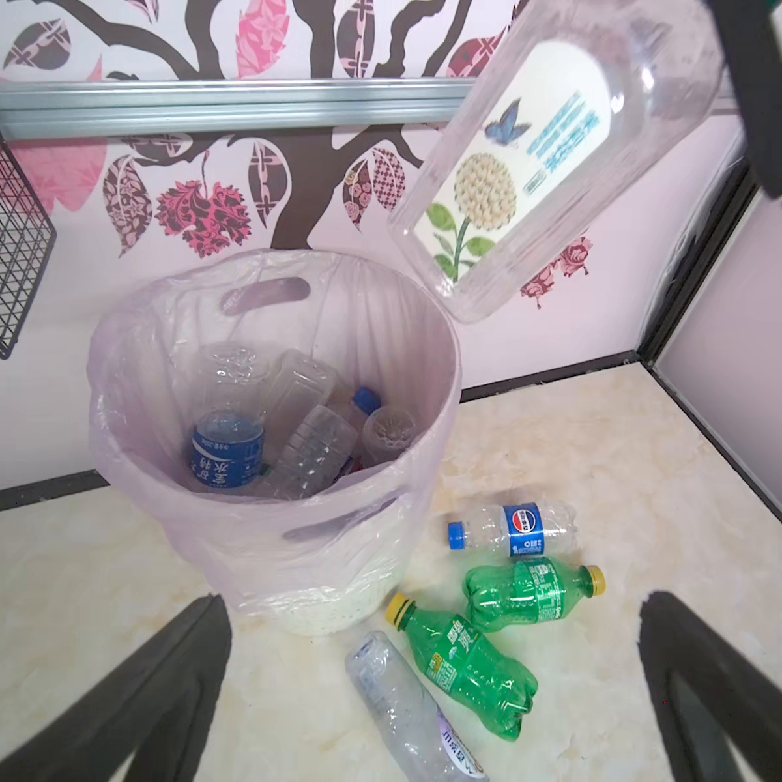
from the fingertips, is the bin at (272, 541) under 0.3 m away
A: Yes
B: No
A

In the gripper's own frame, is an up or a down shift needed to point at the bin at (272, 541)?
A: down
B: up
A

